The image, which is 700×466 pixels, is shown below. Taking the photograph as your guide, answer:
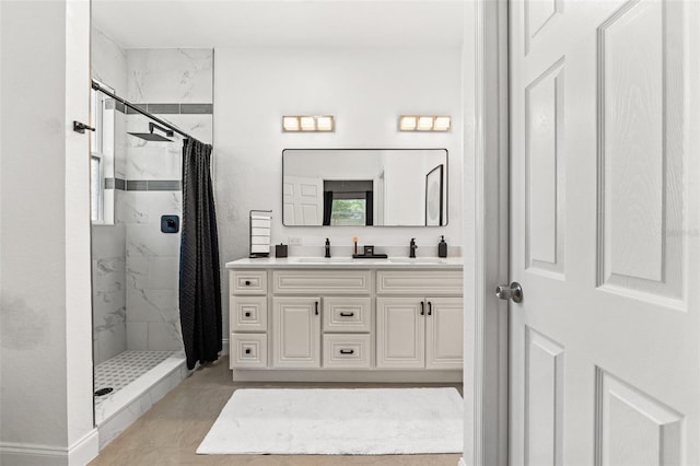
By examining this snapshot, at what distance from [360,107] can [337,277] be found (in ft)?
4.94

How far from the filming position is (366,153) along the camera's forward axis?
3.38m

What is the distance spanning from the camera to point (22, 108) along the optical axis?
170cm

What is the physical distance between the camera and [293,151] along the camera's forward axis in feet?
11.2

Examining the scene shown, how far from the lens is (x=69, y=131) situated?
1.72 m

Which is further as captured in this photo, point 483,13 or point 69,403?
point 69,403

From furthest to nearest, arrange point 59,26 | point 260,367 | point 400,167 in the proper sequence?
point 400,167 → point 260,367 → point 59,26

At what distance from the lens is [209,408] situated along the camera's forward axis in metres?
2.42

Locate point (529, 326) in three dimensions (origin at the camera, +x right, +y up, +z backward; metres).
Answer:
(0.52, -0.27, -1.16)

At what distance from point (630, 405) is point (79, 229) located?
204 cm

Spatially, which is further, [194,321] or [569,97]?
[194,321]

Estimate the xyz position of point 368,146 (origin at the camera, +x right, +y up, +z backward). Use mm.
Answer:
(153, 739, -3404)

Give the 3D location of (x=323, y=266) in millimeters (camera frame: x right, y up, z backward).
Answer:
(-187, -233, -2801)

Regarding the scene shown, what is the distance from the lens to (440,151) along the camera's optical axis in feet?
11.1

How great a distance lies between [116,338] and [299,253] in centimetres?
159

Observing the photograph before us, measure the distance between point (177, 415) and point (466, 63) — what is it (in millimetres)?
2362

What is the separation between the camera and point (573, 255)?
93 cm

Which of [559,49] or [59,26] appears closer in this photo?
[559,49]

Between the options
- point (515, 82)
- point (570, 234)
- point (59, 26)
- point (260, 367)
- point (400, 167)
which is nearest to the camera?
point (570, 234)

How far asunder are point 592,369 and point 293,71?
126 inches

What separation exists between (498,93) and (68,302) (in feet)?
6.20

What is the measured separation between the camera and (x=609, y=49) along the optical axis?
0.82 metres

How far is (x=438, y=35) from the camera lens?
320 centimetres
